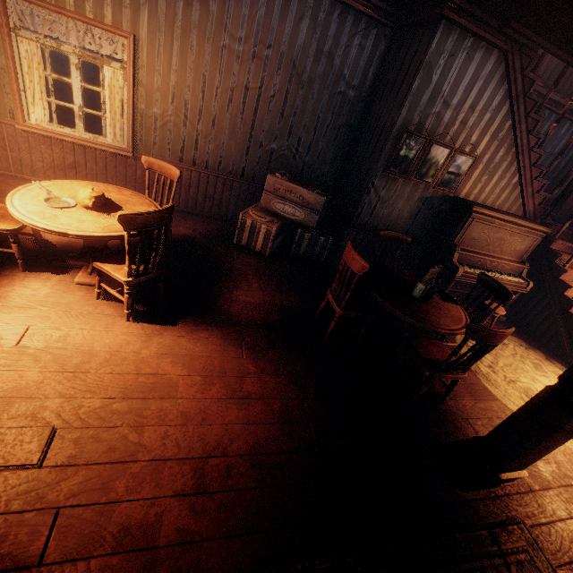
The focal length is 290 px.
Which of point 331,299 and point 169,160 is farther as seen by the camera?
point 169,160

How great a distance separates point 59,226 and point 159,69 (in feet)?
10.7

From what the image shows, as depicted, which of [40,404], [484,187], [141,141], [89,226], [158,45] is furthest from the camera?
[484,187]

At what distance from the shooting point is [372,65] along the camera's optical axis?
16.0ft

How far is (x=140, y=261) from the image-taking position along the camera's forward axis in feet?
9.03

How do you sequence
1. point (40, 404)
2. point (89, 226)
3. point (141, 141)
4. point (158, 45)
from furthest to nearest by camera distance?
point (141, 141)
point (158, 45)
point (89, 226)
point (40, 404)

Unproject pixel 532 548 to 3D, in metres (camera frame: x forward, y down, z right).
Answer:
(2.32, 2.12, 1.99)

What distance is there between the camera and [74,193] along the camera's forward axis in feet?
10.5

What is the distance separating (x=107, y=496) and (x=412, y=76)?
18.6ft

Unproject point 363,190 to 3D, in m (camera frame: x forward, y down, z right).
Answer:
(4.87, -1.64, 1.32)

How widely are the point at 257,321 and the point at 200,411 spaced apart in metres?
1.35

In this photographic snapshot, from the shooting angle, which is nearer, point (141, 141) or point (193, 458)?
point (193, 458)

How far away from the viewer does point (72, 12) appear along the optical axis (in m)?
3.80

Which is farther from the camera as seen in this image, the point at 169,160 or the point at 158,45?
the point at 169,160

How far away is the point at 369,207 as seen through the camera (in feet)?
16.4

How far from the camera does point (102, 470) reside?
192cm

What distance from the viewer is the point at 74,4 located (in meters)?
3.82

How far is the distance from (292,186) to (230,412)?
366cm

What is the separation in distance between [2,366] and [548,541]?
4.73 meters

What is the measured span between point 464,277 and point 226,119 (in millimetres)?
4944

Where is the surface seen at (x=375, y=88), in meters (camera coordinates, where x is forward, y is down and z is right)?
(4.93, -3.41, 1.53)

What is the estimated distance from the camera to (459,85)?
13.5 ft

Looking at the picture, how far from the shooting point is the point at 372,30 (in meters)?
4.59
